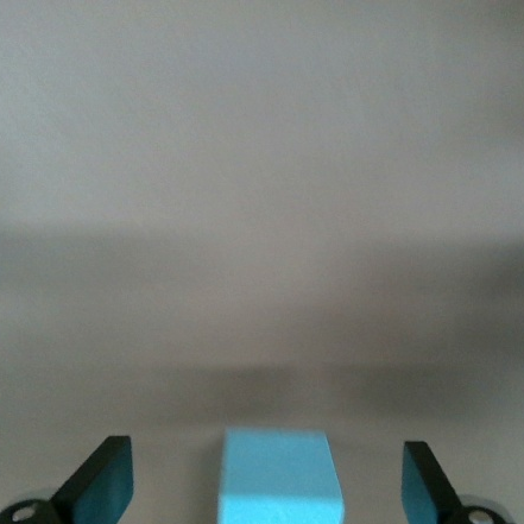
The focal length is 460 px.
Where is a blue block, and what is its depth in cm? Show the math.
Location: (282, 502)
Opposite edges: (219, 499), (343, 502)
Span in pixels = sqrt((343 - 219)^2 + (502 - 499)^2) = 124 px
Physical span: about 5.8 cm
Depth = focal length * physical span / span in pixels = 460 * 5.8 / 124 = 21.5 cm
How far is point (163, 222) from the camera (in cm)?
23.7
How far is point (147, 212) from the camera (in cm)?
23.5
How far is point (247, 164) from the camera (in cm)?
23.4
